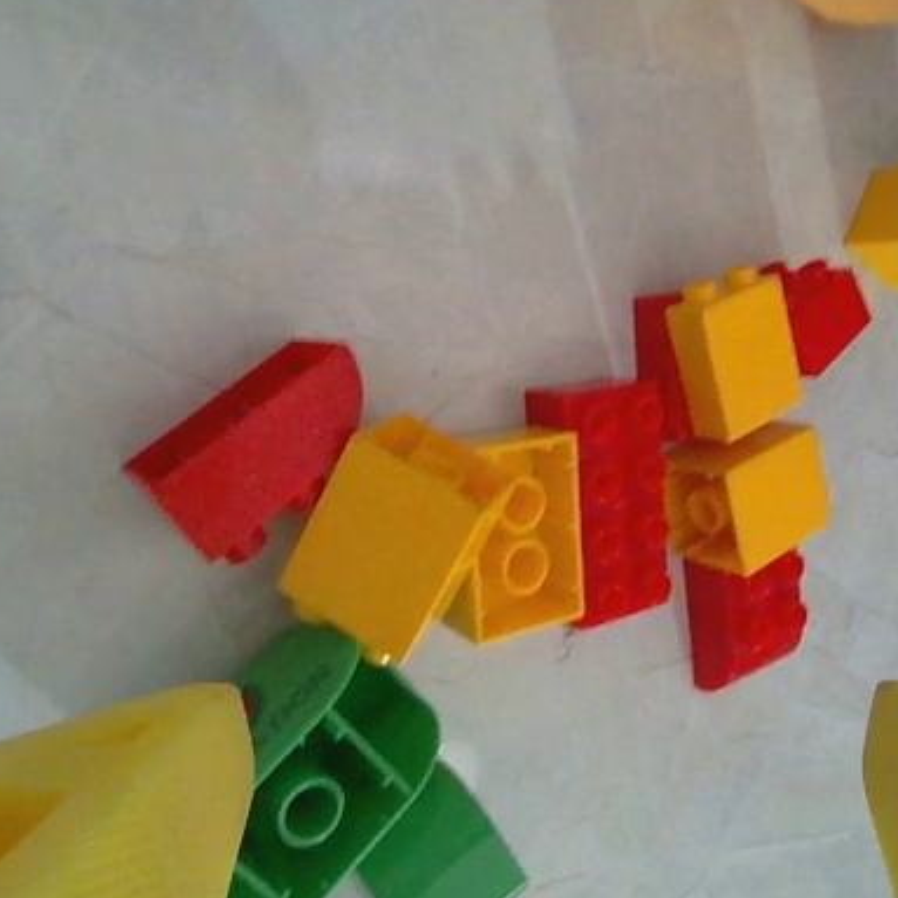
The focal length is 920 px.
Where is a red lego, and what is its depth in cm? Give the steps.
Position in the image: (252, 456)
Edges: (175, 520), (360, 380)
Span in the image = sqrt((360 - 175)**2 + (520 - 380)**2) = 232 px
True span ~ 4.4 cm
Depth = focal length * true span / span in the image = 920 * 4.4 / 232 = 17.4 cm
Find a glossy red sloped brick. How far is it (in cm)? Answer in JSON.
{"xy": [826, 303], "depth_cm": 27.1}
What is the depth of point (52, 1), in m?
0.18
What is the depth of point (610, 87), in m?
0.26
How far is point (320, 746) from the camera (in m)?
0.19
